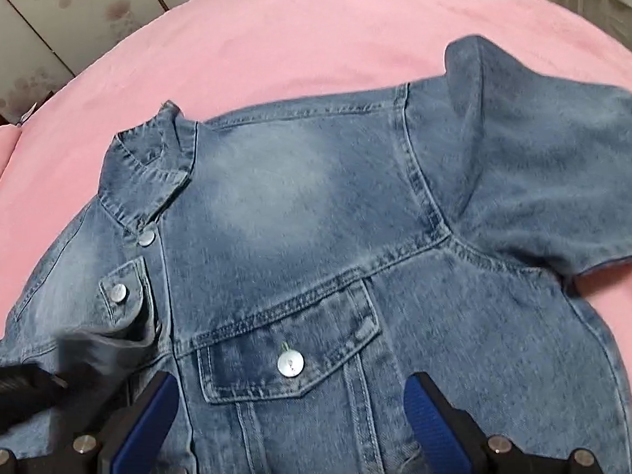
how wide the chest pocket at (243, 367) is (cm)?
about 5.8 centimeters

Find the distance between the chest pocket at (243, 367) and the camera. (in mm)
about 208 millimeters

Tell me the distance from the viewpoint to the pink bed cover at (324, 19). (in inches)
about 15.8 inches

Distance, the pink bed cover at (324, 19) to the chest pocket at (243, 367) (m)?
about 0.510 meters

